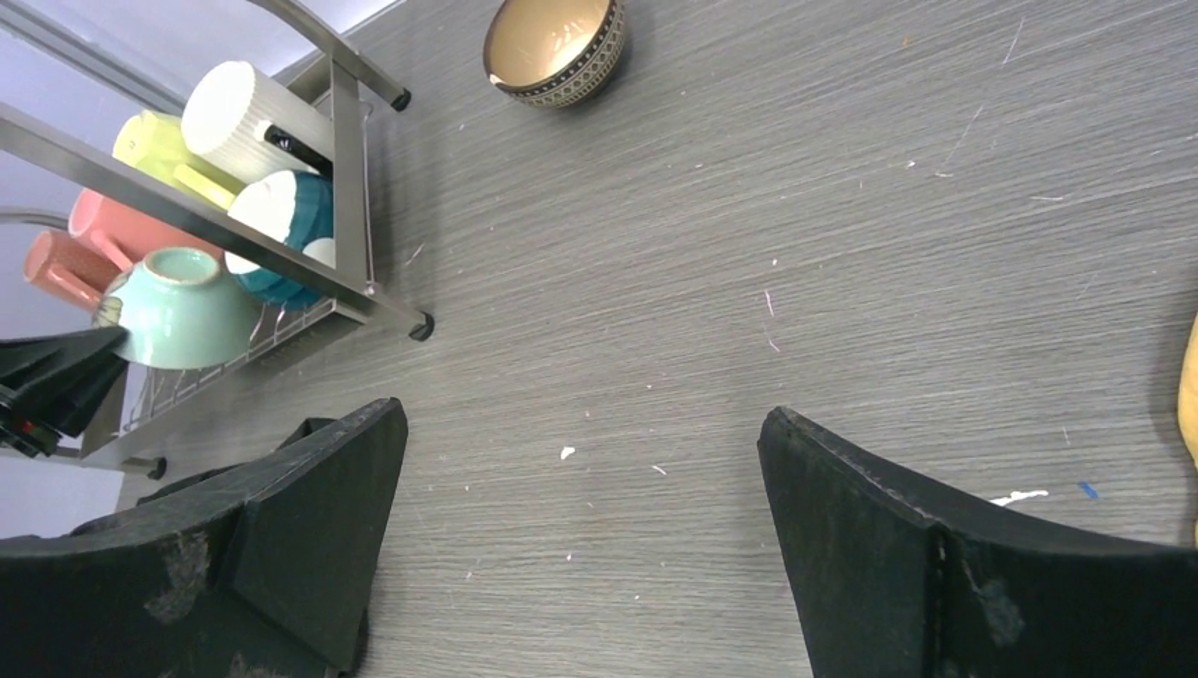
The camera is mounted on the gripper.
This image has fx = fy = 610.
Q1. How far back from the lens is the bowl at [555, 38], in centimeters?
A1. 42.0 cm

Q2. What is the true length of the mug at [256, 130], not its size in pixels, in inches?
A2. 4.9 in

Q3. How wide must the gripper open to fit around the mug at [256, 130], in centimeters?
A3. 8.2 cm

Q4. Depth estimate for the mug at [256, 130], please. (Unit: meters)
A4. 0.471 m

